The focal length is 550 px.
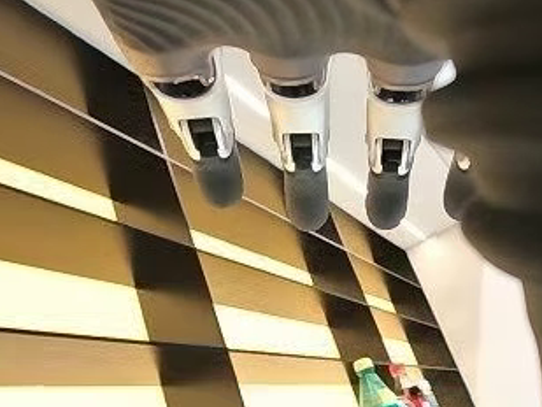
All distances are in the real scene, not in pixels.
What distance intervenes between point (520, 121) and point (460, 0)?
0.01 metres

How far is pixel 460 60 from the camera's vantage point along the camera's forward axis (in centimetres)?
6.4

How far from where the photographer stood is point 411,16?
6.8 centimetres

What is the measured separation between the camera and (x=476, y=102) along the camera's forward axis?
0.06m

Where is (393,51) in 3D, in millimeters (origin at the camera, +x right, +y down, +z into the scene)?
(24, -29, 113)

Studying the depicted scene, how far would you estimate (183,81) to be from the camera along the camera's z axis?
139mm

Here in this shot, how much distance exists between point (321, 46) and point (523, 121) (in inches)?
2.11

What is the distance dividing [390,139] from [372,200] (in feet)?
0.09

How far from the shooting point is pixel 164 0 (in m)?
0.10

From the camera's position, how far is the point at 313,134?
0.18m

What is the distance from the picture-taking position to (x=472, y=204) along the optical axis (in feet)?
0.23

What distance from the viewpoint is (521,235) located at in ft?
0.20

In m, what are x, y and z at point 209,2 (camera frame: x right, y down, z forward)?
(-0.009, -0.030, 0.096)

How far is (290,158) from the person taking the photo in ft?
0.61

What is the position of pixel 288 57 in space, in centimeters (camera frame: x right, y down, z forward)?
(0.4, -2.6, 11.0)
